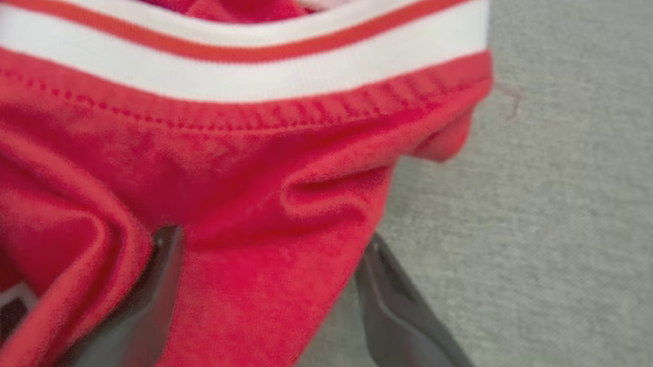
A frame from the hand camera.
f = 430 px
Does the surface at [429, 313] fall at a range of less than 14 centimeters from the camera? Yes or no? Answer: Yes.
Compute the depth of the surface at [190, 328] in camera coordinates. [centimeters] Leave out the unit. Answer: 8.9
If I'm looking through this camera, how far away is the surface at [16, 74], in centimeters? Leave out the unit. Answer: 7.8
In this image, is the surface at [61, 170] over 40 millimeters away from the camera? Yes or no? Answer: Yes.
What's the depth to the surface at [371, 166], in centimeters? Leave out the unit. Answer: 9.3
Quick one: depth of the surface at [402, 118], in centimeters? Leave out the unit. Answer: 9.1
